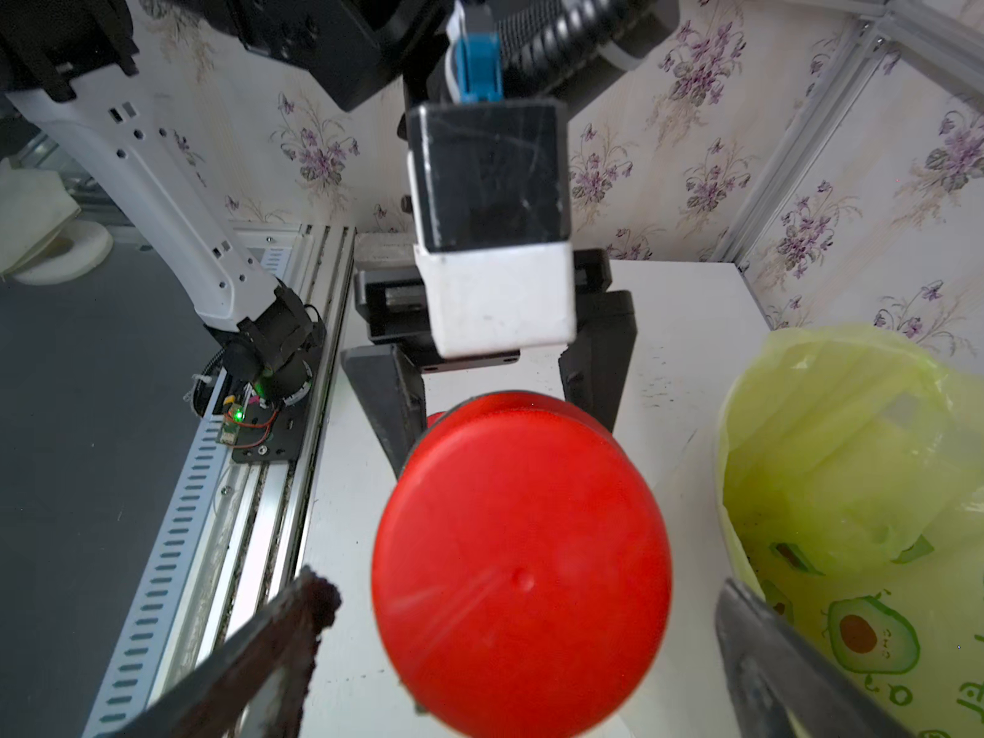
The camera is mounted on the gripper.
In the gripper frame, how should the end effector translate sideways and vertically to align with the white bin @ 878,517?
Go 27.1cm to the right and 14.4cm down.

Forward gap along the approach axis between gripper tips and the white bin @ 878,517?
About 16.9cm along the axis.

